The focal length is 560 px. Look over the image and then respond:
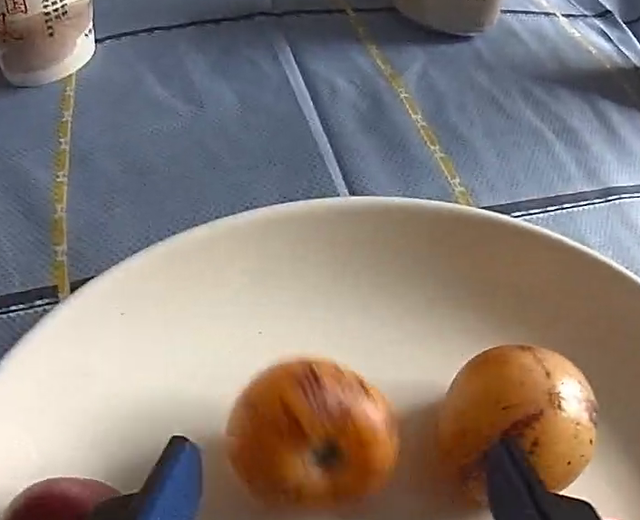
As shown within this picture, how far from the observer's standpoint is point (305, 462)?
0.12m

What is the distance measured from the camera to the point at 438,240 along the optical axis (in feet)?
0.55

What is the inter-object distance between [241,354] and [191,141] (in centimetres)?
11.1

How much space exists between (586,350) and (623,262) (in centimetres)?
6.9

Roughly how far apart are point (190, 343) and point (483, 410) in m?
0.08

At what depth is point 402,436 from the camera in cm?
15.1

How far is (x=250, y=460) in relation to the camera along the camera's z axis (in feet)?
0.39

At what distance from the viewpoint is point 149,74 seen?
0.26 metres

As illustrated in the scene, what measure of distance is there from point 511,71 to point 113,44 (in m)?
0.22

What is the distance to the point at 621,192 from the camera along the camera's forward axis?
236mm

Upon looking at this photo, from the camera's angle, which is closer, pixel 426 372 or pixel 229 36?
pixel 426 372

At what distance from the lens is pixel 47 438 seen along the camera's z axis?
123 millimetres

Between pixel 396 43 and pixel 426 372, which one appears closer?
pixel 426 372

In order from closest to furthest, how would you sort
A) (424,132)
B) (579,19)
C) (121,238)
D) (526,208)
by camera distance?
1. (121,238)
2. (526,208)
3. (424,132)
4. (579,19)

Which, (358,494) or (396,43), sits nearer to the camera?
(358,494)

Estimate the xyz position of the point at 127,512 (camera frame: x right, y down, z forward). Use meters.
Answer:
(-0.034, 0.043, 0.085)

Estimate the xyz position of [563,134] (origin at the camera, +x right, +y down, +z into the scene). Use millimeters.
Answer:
(121, -65, 256)

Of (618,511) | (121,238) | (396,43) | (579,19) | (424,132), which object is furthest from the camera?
(579,19)

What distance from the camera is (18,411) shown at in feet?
0.39

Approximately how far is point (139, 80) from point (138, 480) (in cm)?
19.3

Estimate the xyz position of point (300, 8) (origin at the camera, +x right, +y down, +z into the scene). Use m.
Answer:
(-0.012, -0.148, 0.304)

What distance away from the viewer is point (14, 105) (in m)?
0.24

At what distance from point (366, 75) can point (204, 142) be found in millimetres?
91
